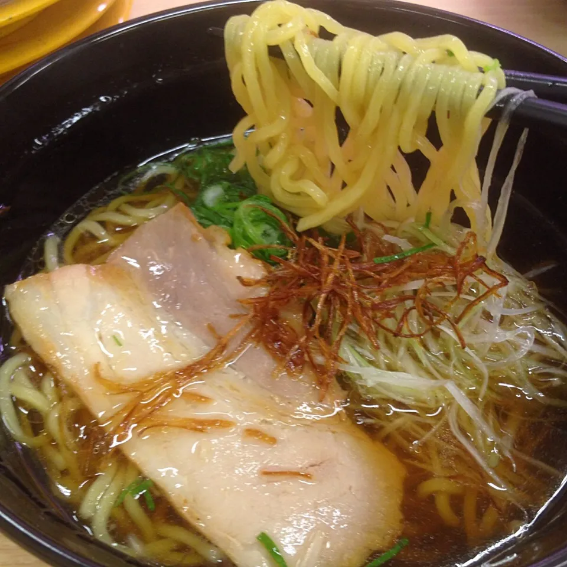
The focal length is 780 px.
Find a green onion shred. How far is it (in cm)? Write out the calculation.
Position in the image: (403, 254)
Edges: (374, 262), (435, 244)
Apparent size = √((435 - 374)² + (262 - 244)²) = 64 px
Actual size ≈ 1.8 cm
Depth = focal length · actual size / apparent size = 780 · 1.8 / 64 = 21.9 cm
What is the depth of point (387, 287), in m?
0.21
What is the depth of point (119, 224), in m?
0.25
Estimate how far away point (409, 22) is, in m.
0.24
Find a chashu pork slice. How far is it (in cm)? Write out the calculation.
Position in the image: (205, 288)
Edges: (143, 224), (331, 403)
Apparent size = √((331 - 143)² + (403 - 224)²) = 260 px
Actual size ≈ 7.3 cm
Depth = focal length · actual size / apparent size = 780 · 7.3 / 260 = 21.9 cm
